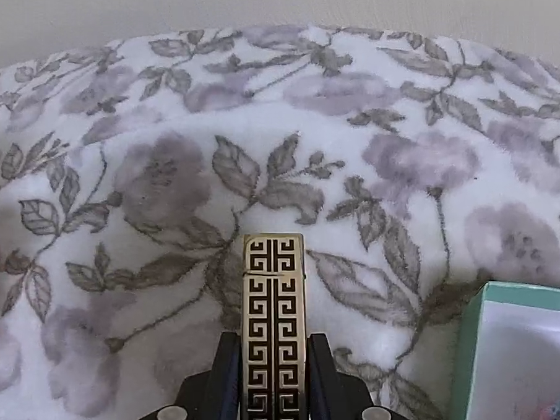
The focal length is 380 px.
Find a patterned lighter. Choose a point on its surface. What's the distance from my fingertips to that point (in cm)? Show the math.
Where the fingertips would meet: pixel (271, 349), depth ≈ 12.9 cm
Patterned lighter: pixel (273, 306), depth ≈ 11.6 cm
Ahead = object depth − fingertip depth = 11.6 − 12.9 = -1.3 cm
Right of the fingertips ≈ 0.0 cm
Down from the fingertips ≈ -1.7 cm
Distance = √(ahead² + right² + down²) = √((-1.3)² + 0.0² + (-1.7)²) = 2.1 cm
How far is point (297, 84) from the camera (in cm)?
25.5
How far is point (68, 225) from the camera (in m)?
0.222
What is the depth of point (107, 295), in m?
0.192
